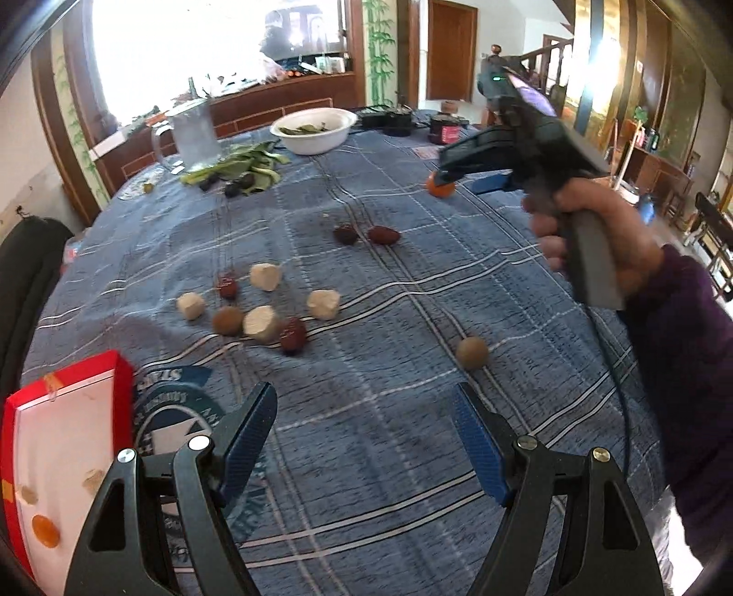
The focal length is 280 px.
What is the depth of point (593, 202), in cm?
12.5
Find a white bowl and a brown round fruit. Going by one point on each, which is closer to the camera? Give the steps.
White bowl: pixel (339, 121), depth ~ 43.0 cm
Brown round fruit: pixel (380, 234), depth ~ 26.3 cm
Depths: 26.3 < 43.0
Answer: brown round fruit
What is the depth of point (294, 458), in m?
0.152
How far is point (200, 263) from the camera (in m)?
0.264
